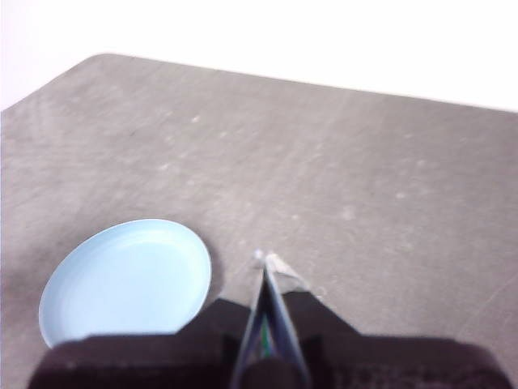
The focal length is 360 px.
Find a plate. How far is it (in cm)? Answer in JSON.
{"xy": [125, 284], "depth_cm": 46.1}
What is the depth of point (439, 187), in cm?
54.2
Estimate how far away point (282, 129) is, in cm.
67.4
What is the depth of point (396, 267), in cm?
45.3
